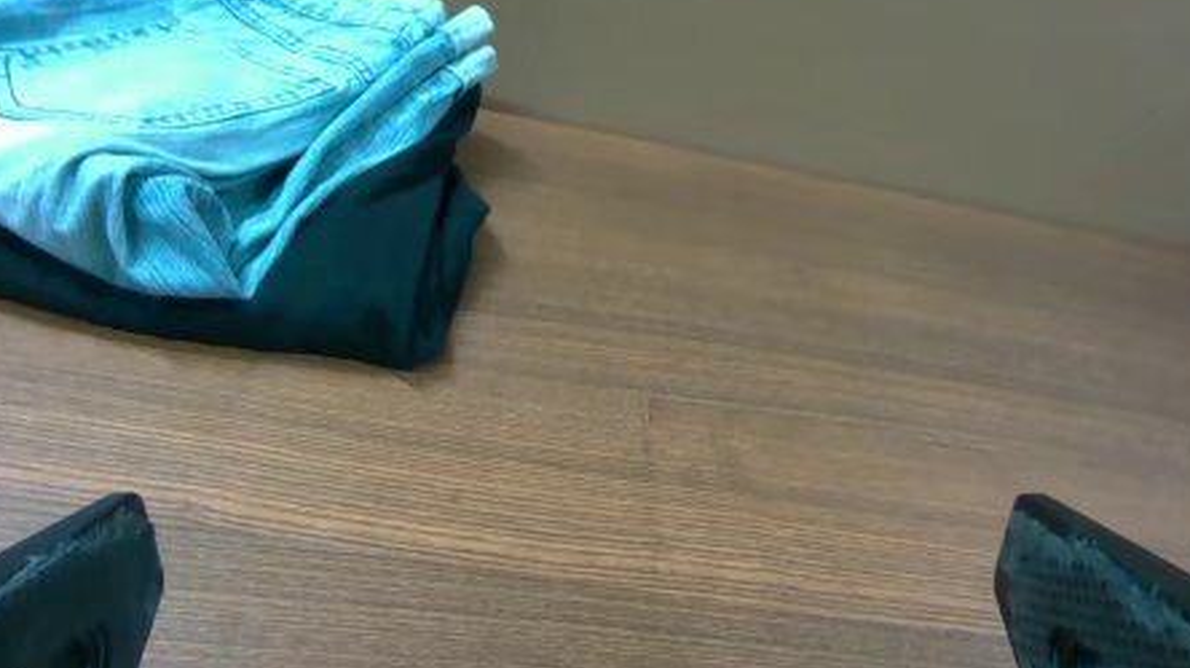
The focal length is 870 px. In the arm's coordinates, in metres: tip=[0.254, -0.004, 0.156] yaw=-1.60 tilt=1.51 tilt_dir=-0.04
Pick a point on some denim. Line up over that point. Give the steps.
Denim: pixel (140, 95)
Where the gripper would land: below the picture
Error right in the picture ≈ -0.181 m
Error up in the picture ≈ 0.302 m
Picture right, in the arm's axes = (cos(yaw), sin(yaw)) = (cos(-1.60), sin(-1.60)) = (-0.029, -1.000)
Picture up, in the arm's axes = (-sin(yaw), cos(yaw)) = (1.000, -0.029)
Move = error right × picture right + error up × picture up = -0.181 × (-0.029, -1.000) + 0.302 × (1.000, -0.029) = (0.307, 0.172) m
New position = tip + move = (0.254, -0.004) + (0.307, 0.172) = (0.561, 0.168) m
Length of the move = √(0.307² + 0.172²) = 0.352 m
Lined up before the move (within 0.02 m)? 0.352 ≥ 0.02, so no
